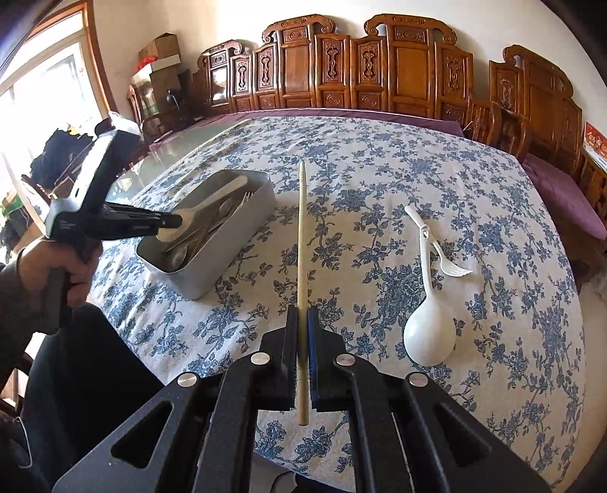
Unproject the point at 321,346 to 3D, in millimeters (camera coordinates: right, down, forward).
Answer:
(8, 36, 88)

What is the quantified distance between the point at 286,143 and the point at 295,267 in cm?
40.8

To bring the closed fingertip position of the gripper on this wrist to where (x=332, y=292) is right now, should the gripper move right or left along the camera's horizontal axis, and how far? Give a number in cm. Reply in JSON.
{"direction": "right", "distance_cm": 3.1}

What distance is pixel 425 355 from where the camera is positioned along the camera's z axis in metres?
0.175

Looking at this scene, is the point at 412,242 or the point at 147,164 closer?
the point at 412,242

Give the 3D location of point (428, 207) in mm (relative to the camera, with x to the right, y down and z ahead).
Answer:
(197, -75, 320)

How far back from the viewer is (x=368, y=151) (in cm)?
46.4

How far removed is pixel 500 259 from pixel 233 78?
193.2 cm

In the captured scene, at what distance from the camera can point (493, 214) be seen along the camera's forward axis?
0.293 m

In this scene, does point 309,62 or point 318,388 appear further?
point 309,62

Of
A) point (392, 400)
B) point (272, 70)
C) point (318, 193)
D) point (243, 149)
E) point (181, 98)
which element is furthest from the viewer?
point (181, 98)

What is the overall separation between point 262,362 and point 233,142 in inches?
26.73

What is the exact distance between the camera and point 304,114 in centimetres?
112.8

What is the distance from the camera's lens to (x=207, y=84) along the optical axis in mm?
1457

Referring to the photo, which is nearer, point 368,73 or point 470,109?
point 470,109

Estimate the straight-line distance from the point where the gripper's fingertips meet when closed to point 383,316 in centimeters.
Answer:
12.3

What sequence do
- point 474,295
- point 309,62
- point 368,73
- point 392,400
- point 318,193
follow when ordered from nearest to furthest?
point 392,400 < point 474,295 < point 318,193 < point 368,73 < point 309,62

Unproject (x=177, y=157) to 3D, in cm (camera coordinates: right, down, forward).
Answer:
(-41.5, -32.8, 65.2)

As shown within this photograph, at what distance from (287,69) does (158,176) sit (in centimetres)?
119.0

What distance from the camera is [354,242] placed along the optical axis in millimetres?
291

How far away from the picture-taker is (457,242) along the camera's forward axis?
26.7cm

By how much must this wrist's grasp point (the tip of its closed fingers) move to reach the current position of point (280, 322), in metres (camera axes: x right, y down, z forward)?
(-0.023, 0.031, 0.104)

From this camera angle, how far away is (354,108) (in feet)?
3.791

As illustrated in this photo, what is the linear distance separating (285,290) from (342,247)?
0.293 ft

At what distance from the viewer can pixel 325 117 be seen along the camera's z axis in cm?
68.2

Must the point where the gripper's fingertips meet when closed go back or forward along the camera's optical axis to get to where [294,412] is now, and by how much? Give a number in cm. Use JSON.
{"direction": "forward", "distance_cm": 4.0}

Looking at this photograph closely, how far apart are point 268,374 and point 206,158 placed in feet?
2.089
